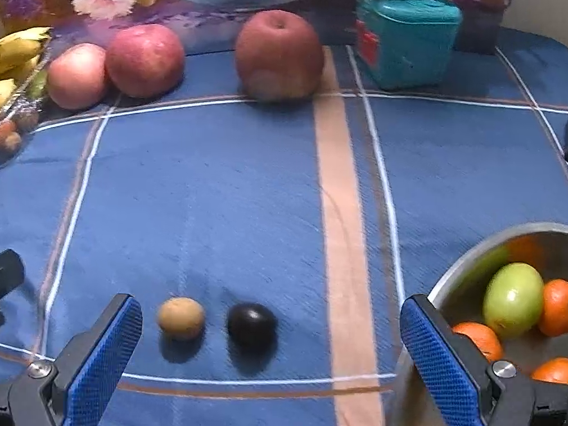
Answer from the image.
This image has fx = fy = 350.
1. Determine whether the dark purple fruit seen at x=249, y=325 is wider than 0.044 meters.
Nope.
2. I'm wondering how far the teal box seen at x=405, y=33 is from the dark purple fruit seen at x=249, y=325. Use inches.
They're about 9.5 inches apart.
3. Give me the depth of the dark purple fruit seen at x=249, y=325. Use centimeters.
Its depth is about 17.2 centimeters.
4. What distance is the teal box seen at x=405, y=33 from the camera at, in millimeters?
Close to 237 millimeters.
